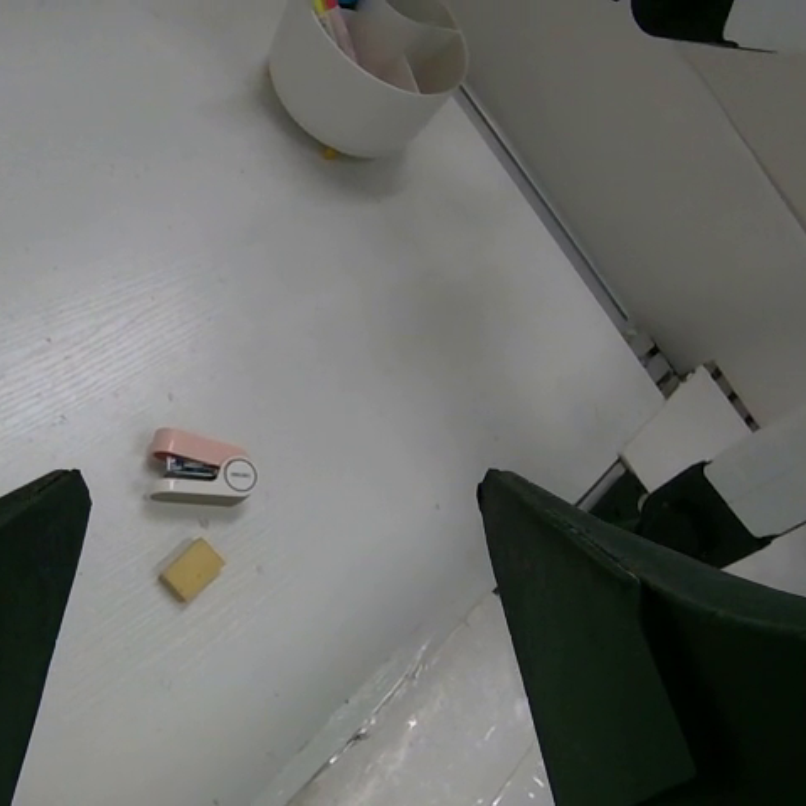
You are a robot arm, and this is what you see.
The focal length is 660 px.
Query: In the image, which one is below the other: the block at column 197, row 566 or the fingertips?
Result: The block at column 197, row 566
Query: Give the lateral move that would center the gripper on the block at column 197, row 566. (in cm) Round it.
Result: 6 centimetres left
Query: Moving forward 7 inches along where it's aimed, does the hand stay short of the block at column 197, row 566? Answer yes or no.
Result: No
